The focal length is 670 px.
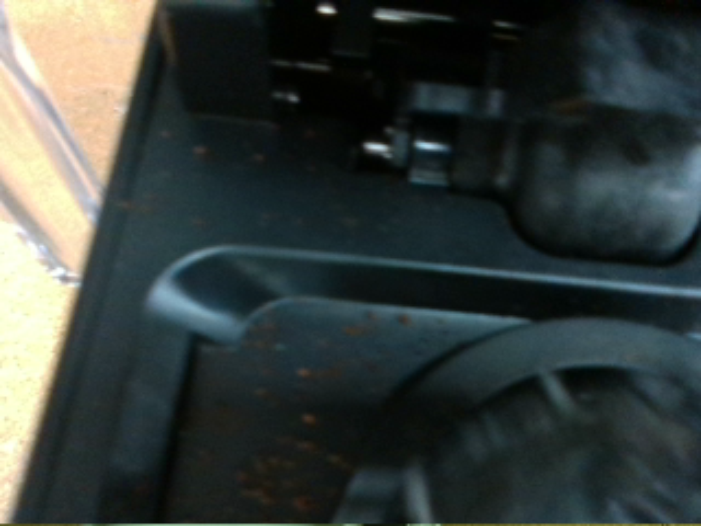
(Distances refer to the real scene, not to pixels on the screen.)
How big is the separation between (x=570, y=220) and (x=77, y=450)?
58 mm

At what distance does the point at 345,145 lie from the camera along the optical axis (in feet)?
0.27

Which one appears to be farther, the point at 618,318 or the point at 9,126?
the point at 9,126

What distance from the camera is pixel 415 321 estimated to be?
8.3cm

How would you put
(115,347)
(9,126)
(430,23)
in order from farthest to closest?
(9,126)
(430,23)
(115,347)

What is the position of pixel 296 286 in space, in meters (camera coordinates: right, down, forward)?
(-0.008, 0.003, 0.081)

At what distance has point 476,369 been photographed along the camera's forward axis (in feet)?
0.24

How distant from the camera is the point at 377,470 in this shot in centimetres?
7.0

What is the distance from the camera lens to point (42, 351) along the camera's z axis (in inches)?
13.39

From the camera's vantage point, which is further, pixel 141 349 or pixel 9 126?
pixel 9 126

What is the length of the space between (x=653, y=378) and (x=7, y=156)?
12.6 cm

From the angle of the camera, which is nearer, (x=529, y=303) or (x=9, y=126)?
(x=529, y=303)

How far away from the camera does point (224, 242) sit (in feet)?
0.25

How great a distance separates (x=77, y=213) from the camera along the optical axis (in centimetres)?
15.8

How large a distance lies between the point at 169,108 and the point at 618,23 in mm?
53

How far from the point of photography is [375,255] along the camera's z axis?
0.253 ft

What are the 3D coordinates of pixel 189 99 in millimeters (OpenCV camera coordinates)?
(-21, -20, 81)

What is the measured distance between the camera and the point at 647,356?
7.5 cm

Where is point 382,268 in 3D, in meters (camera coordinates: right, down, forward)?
(0.002, 0.001, 0.077)

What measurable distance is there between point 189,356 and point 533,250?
4.2 cm

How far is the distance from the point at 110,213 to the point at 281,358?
2.6 centimetres

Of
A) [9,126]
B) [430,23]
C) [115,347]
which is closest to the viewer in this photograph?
[115,347]
